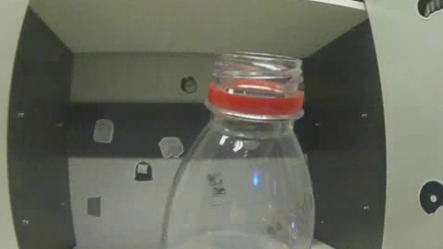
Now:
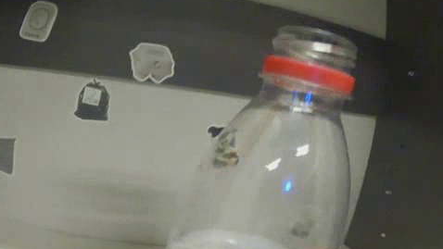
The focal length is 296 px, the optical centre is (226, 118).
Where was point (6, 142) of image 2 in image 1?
[95, 199]
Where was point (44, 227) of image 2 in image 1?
[123, 245]
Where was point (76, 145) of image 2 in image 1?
[137, 196]
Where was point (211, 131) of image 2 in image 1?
[209, 177]
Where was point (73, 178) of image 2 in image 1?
[138, 213]
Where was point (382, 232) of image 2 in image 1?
[321, 219]
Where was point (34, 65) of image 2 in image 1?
[104, 155]
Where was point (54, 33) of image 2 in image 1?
[114, 138]
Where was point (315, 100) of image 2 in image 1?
moved
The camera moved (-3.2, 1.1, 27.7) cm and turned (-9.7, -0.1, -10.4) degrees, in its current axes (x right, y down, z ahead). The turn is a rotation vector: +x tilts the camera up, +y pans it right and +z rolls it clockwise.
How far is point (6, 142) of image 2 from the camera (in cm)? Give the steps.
Same point in image 1: (95, 199)
Lens distortion: too large to triangulate
Estimated depth ≈ 26.3 cm
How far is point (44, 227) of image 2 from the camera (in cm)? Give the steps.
Same point in image 1: (123, 245)
Lens distortion: too large to triangulate
Estimated depth ≈ 28.3 cm
